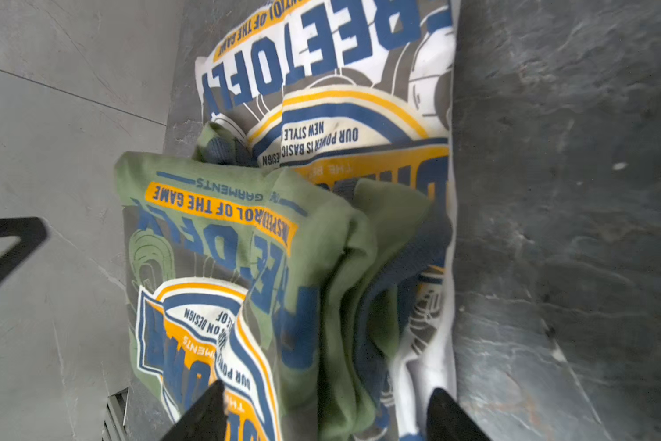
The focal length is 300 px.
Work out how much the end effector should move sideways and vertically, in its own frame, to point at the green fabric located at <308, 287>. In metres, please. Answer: You'd move 0.005 metres to the left and 0.030 metres up.
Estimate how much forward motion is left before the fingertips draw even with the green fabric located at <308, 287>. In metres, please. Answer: It's 0.015 metres.
